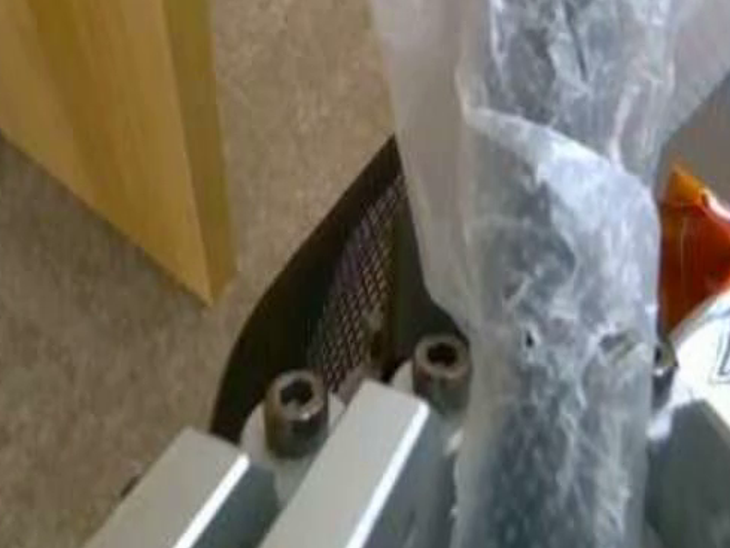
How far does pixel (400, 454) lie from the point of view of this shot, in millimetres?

84 millimetres.

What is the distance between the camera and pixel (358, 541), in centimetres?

7.5 centimetres.

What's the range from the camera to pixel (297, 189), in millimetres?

500 millimetres.

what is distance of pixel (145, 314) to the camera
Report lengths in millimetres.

461 millimetres.

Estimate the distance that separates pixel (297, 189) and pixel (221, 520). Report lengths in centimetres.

42.4 centimetres.

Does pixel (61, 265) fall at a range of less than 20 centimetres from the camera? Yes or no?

No.

